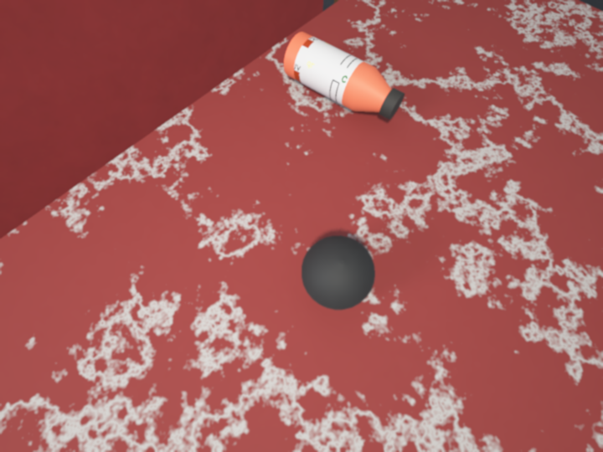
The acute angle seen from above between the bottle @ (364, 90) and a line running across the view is 36°.
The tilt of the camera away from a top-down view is 22°.
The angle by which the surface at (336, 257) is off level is 11°.
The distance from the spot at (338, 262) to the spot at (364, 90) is 199 mm.
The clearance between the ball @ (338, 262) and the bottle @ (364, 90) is 155 mm.
